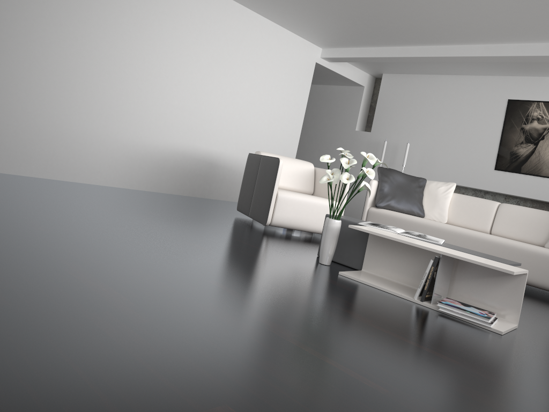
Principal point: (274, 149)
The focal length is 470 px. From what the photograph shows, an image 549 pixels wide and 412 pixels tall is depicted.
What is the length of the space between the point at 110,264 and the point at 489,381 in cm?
156

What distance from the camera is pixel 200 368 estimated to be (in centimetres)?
127

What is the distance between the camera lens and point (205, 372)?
1.26 m

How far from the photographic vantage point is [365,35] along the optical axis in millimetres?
6158

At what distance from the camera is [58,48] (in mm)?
4484

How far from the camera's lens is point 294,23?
6322 millimetres

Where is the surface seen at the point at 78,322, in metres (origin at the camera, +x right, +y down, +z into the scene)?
(-0.58, 0.51, 1.40)

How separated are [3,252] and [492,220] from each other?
169 inches

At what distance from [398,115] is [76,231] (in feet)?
19.8

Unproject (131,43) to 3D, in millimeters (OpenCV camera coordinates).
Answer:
(-1520, -1119, 5004)

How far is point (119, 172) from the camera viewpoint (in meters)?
5.10

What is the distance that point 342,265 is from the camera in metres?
3.29

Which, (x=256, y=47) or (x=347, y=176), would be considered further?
(x=256, y=47)

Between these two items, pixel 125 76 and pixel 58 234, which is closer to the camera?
pixel 58 234

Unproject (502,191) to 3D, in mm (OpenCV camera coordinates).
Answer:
(3094, 576, 6401)

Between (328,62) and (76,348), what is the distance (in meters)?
6.59

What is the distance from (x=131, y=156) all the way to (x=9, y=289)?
3.72 meters

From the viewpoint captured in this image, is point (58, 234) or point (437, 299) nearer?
point (58, 234)

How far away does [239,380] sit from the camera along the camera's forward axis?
1251 millimetres

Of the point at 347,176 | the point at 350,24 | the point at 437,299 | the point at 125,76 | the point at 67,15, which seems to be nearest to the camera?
the point at 437,299

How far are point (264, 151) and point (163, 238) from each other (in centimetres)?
381

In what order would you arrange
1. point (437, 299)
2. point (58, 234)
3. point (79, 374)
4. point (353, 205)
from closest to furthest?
point (79, 374)
point (58, 234)
point (437, 299)
point (353, 205)

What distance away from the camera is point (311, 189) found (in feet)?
16.1
